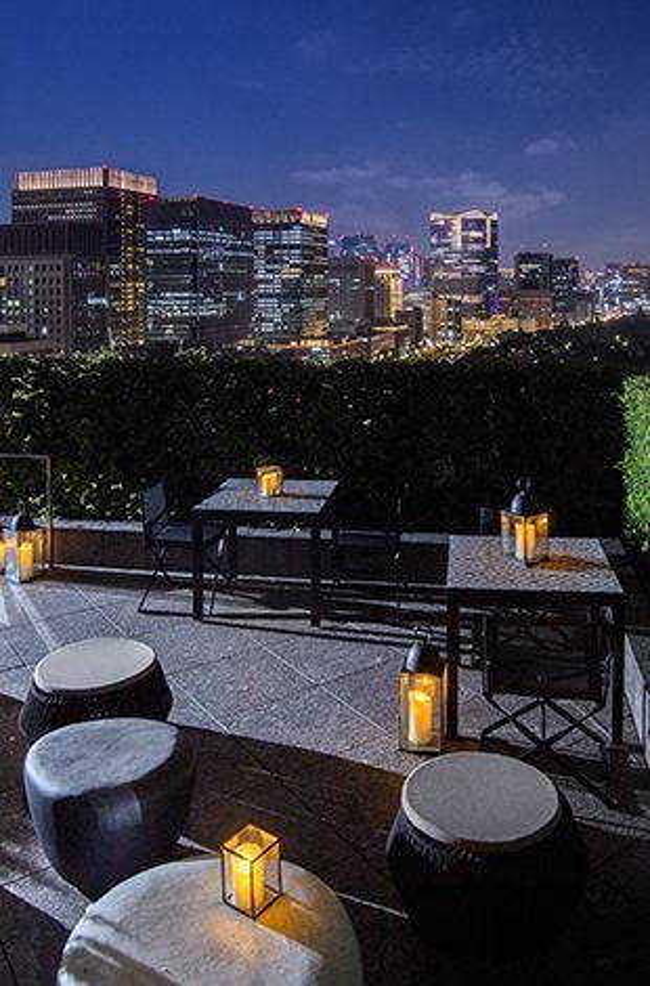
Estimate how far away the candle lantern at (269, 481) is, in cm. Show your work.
Endpoints: (269, 465), (269, 497)
Real size: about 23.2 cm
Size in pixels = 497 - 465 = 32 px
Focal length: about 1020 px
Distance = focal length * real size / size in pixels = 1020 * 23.2 / 32 = 739.5 cm
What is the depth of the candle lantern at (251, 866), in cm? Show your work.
Endpoints: (249, 824), (253, 918)
Real size: about 26.5 cm
Size in pixels = sqrt((253 - 249)^2 + (918 - 824)^2) = 94 px
Distance = focal length * real size / size in pixels = 1020 * 26.5 / 94 = 287.6 cm
